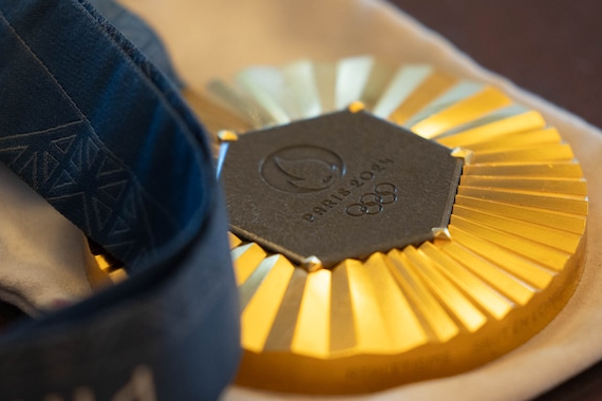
Say which is physically larger, the olympic gold medal at <389, 221> or the medal center piece.
Answer:
the olympic gold medal
Now find how far the medal center piece at <338, 188> is from the olympic gold medal at <389, 221>. I need it in inches.
Answer:
0.5 inches
What's the z-distance of the medal center piece from the camera in inches?
Answer:
10.0 inches
